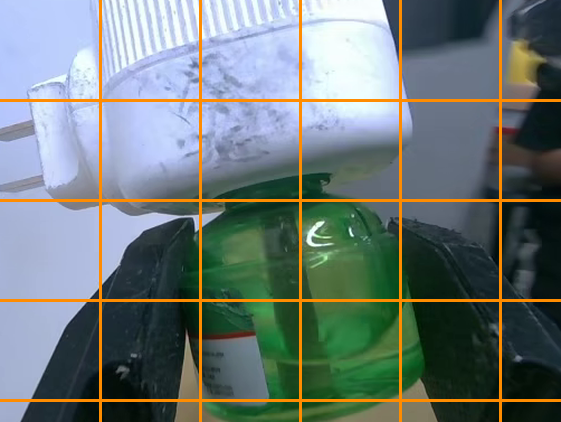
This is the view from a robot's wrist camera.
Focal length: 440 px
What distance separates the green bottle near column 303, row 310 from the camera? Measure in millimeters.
72 millimeters.
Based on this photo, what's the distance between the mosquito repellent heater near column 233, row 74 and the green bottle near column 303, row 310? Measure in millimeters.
38 millimeters.
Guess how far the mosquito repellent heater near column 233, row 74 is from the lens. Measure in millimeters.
65 millimeters.
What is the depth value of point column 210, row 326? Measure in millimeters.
74 millimeters.
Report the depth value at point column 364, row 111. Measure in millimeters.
68 millimeters.
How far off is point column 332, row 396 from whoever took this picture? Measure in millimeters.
74 millimeters.
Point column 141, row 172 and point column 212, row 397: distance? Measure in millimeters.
41 millimeters.
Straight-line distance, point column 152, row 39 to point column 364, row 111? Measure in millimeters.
34 millimeters.
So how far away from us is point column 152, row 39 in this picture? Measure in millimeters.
66 millimeters.
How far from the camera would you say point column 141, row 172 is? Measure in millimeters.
69 millimeters.
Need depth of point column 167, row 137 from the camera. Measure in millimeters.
67 millimeters.
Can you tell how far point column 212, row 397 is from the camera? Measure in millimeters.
78 millimeters.
